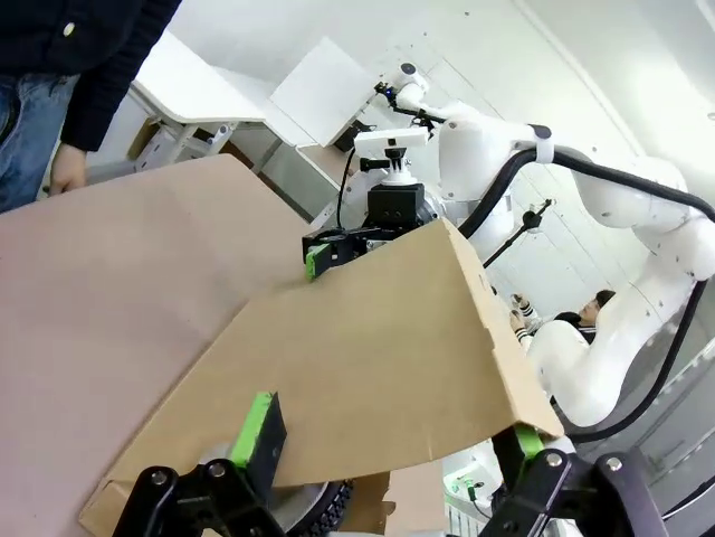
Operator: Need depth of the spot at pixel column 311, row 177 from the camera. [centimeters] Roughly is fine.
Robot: About 295 cm.
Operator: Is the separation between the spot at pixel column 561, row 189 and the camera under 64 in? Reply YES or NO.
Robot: NO
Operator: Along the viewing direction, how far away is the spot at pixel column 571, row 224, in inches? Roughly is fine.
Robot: Looks like 123 in.
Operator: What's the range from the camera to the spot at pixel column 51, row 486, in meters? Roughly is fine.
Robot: Around 0.18 m.
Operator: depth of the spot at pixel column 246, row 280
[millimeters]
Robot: It's 511 mm away.
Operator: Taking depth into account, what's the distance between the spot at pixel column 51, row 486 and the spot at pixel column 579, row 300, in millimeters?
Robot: It's about 3889 mm.
